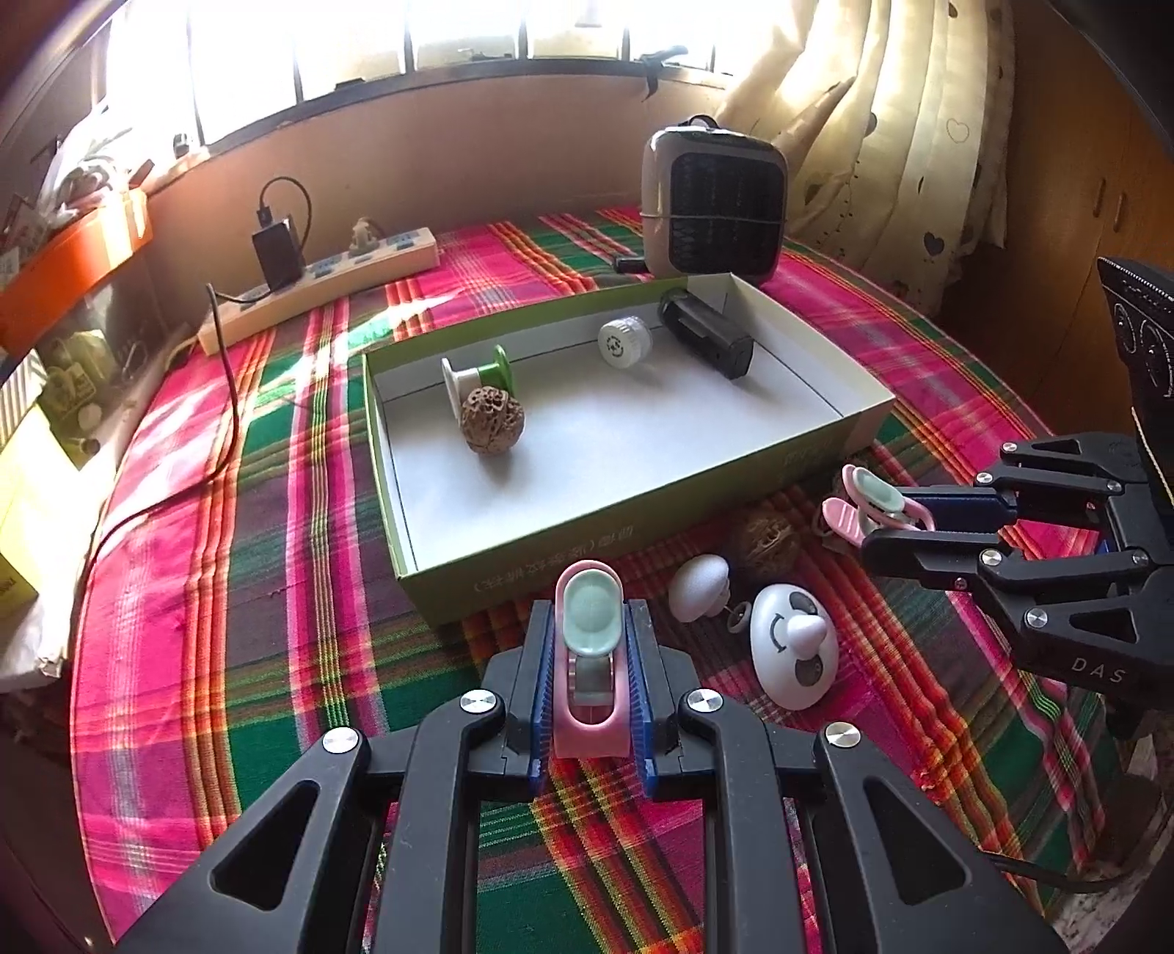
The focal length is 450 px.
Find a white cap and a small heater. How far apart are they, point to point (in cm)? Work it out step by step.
White cap: pixel (624, 342), depth ≈ 23.3 cm
Small heater: pixel (712, 206), depth ≈ 27.3 cm
Offset across the image ≈ 14.9 cm
Depth offset = 27.3 - 23.3 = 4.0 cm
Total distance = sqrt(offset across the image^2 + depth offset^2) = sqrt(14.9^2 + 4.0^2) = 15.4 cm
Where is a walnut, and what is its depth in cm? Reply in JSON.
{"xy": [492, 420], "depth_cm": 18.9}
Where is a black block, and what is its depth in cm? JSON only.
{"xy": [705, 335], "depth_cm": 24.1}
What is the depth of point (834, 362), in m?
0.219
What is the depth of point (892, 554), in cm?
12.7
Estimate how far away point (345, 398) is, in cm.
24.1
